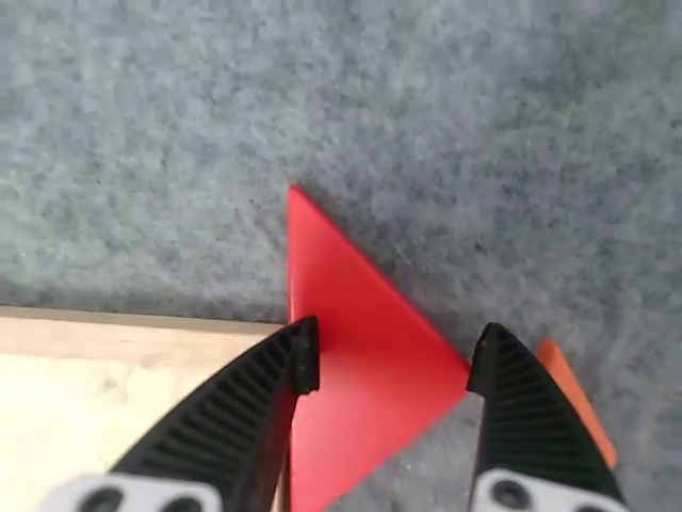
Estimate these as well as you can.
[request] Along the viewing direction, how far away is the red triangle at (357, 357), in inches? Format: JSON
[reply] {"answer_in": 5}
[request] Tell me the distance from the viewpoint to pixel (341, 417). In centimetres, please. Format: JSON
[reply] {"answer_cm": 13}
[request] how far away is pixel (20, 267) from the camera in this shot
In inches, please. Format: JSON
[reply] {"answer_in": 5}
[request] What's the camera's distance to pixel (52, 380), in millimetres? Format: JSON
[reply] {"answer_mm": 140}
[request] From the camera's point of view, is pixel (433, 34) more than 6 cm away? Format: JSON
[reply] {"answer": true}
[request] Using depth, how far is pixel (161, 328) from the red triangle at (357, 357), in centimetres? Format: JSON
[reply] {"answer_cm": 5}
